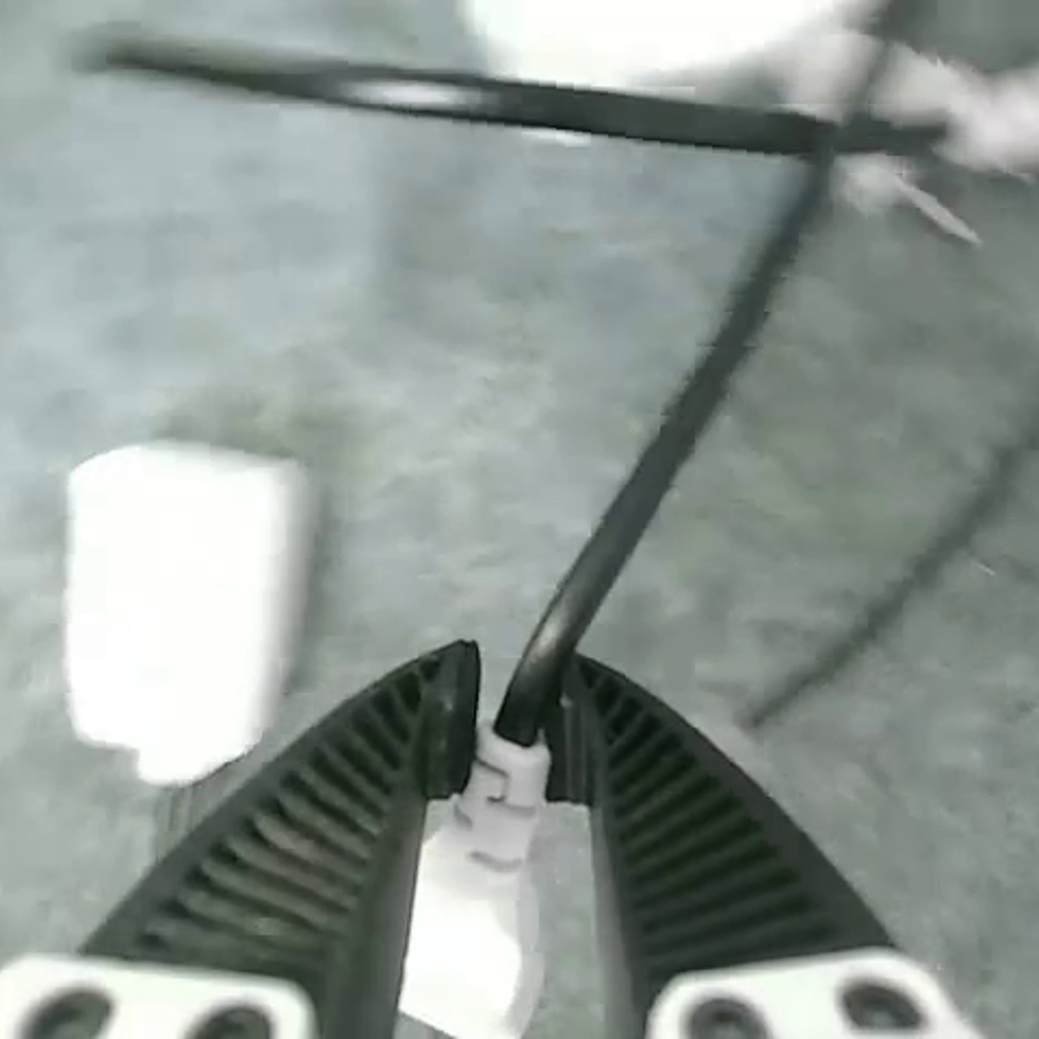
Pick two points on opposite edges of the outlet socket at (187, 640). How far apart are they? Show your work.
Real size ≈ 6.1 cm
Edge pixels: (185, 785), (192, 445)
Apparent size = √((192 − 185)² + (785 − 445)²) = 340 px
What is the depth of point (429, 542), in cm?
17.3
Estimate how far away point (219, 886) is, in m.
0.085
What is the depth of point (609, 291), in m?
0.165
